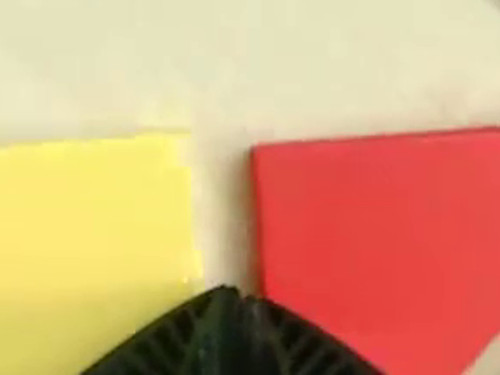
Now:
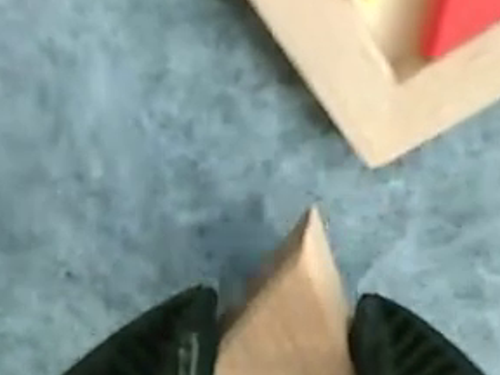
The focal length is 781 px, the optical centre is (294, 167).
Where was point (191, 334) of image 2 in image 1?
on the gripper
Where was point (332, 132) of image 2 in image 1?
out of view
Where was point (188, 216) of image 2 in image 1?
out of view
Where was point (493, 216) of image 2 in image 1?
out of view
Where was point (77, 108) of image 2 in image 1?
out of view
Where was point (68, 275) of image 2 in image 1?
out of view
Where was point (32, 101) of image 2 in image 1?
out of view
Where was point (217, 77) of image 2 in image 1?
out of view
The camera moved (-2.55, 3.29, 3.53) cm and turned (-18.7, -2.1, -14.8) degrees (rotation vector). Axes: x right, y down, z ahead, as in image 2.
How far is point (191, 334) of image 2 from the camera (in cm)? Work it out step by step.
In image 1: it moves with the camera, so can't triangulate
Depth by eye ≈ 10.7 cm
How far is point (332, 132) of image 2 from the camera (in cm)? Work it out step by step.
In image 1: out of view, so can't triangulate
Depth by eye ≈ 11.6 cm
